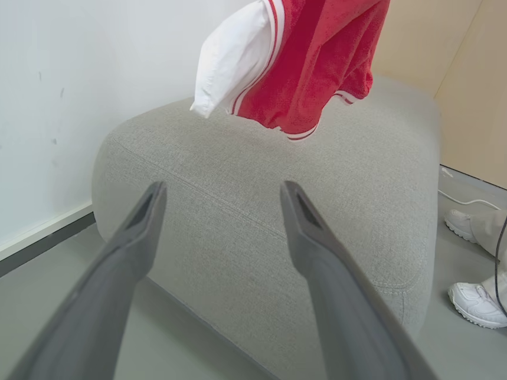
Input: Does the white shoe at (476, 305) measure wider than 6 centimetres across?
[A] No
[B] Yes
Output: B
Input: What is the depth value of the clothing at (287, 53)?
[A] 30.0 centimetres
[B] 60.9 centimetres
Output: A
